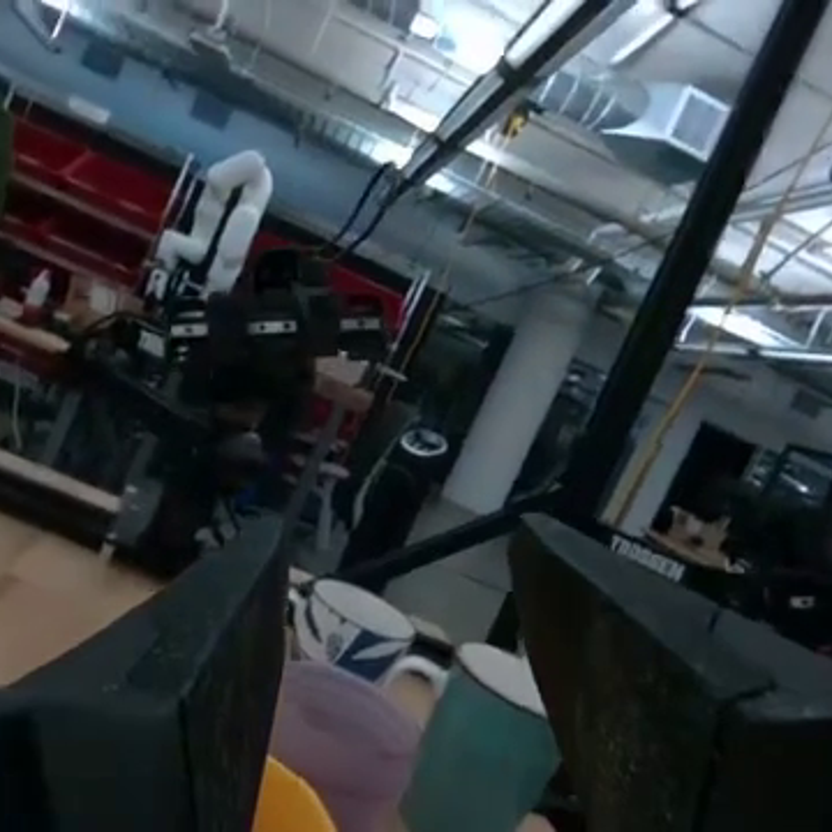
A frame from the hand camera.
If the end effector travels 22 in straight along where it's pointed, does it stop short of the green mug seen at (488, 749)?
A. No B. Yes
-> A.
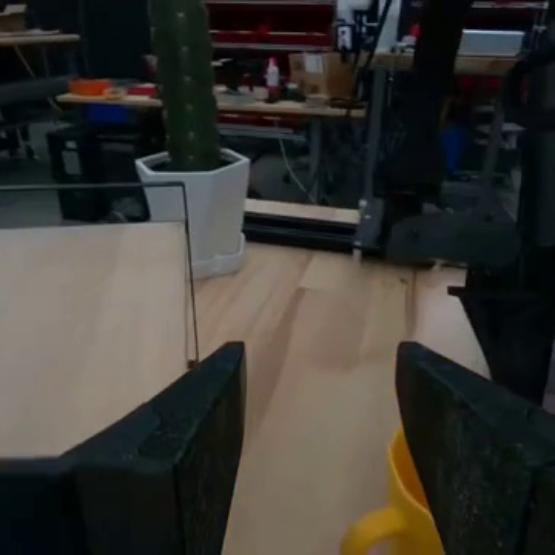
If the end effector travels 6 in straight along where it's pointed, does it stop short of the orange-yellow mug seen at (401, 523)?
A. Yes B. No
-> B.
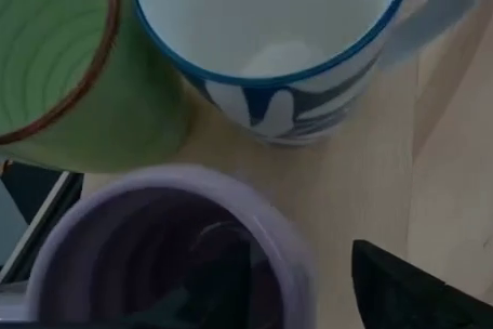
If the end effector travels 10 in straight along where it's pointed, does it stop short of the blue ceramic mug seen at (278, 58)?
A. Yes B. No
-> B.
